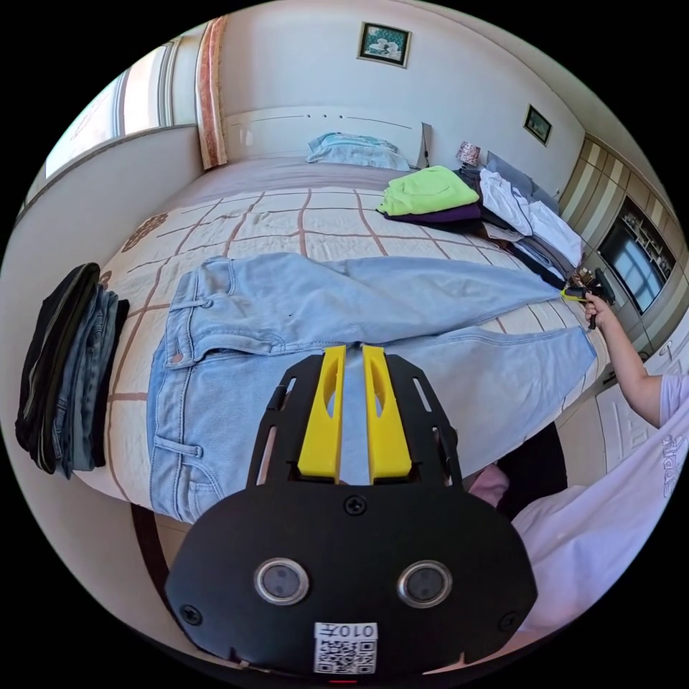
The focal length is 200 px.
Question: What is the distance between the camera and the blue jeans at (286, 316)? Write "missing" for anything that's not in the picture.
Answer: 30.0 centimetres.

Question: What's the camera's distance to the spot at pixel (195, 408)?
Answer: 22.3 centimetres.

